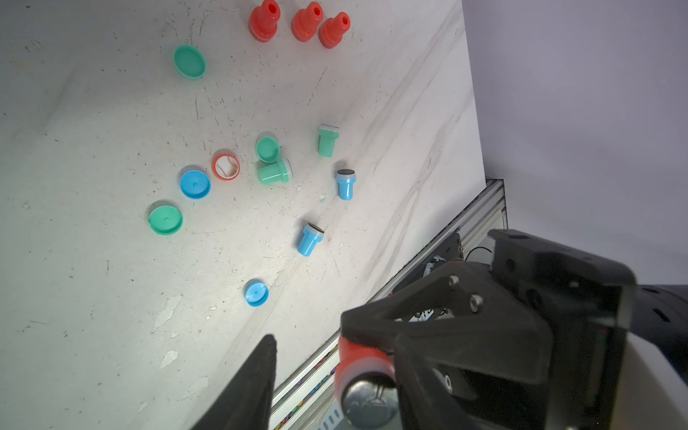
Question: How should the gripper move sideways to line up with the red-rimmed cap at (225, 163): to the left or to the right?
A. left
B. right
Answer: A. left

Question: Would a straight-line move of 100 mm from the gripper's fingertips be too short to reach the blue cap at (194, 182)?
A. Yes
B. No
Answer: A. Yes

